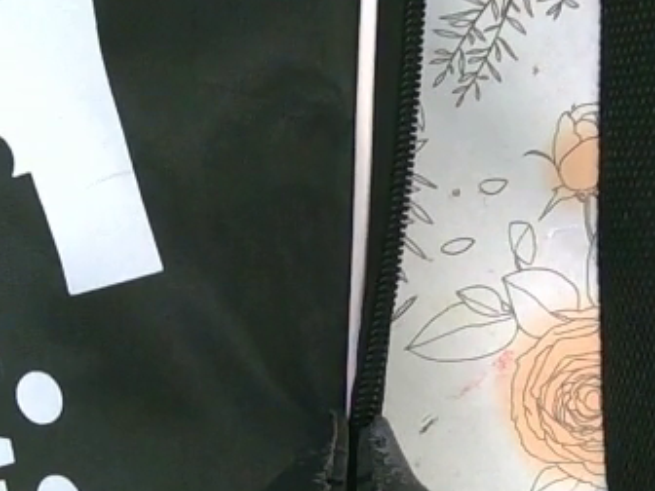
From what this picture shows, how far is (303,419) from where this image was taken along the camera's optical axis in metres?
0.168

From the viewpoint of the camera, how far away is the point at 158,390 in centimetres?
17.2

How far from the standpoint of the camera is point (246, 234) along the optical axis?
0.554 ft

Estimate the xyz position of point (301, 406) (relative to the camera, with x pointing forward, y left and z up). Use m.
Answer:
(0.168, 0.006, -0.036)

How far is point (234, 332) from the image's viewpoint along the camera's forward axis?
0.557 feet

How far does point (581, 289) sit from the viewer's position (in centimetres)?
17.0

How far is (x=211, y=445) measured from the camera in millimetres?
172

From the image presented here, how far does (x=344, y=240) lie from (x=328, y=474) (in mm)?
69

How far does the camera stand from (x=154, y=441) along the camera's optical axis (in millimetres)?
173

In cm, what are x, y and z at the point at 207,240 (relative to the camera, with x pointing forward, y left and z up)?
(17.0, 2.6, 0.1)

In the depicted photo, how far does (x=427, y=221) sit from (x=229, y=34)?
59mm

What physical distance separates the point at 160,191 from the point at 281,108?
3.2cm

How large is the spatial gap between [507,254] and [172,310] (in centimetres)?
7.7

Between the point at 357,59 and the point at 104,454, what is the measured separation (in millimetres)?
106

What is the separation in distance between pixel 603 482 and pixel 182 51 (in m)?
0.135

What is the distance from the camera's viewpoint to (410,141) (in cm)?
16.6

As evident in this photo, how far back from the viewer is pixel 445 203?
0.573ft

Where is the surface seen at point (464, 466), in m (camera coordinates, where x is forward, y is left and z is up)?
(0.175, -0.033, -0.053)
